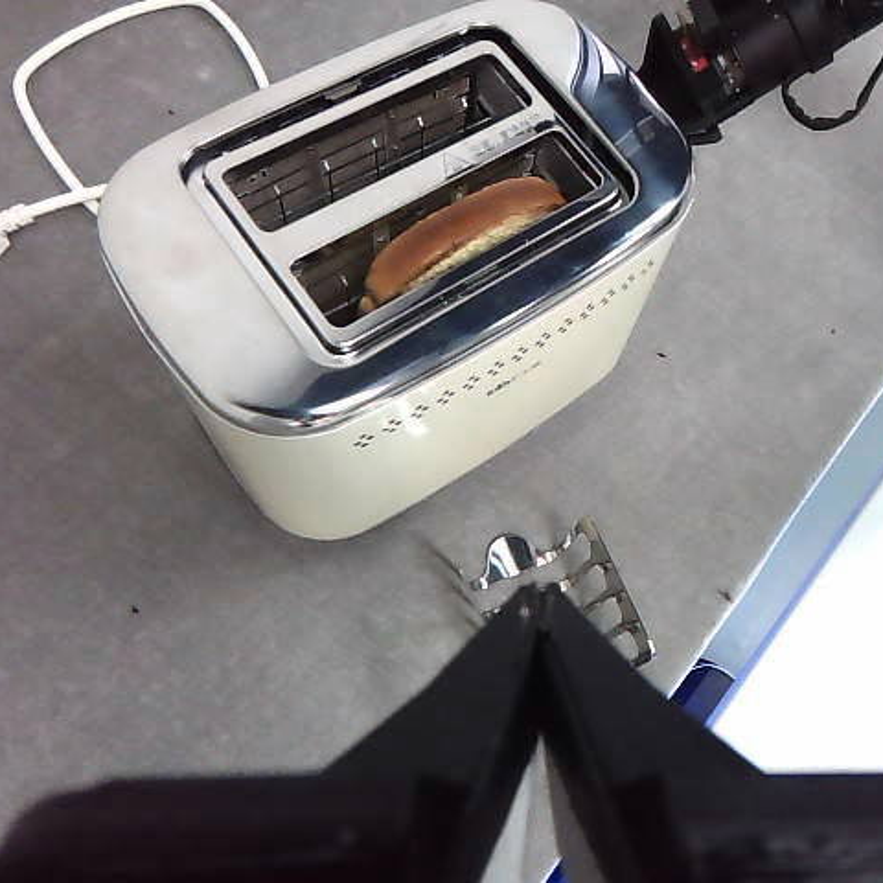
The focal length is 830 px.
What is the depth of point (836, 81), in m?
0.669
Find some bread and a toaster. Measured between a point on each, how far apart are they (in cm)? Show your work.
Bread: pixel (460, 230), depth ≈ 33.7 cm
Toaster: pixel (243, 229), depth ≈ 33.8 cm
Difference across the image ≈ 8.7 cm
Depth difference = 33.8 − 33.7 = 0.1 cm
Total distance = √(difference across the image² + depth difference²) = √(8.7² + 0.1²) = 8.7 cm
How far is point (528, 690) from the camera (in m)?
0.107
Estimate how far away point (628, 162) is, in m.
0.379
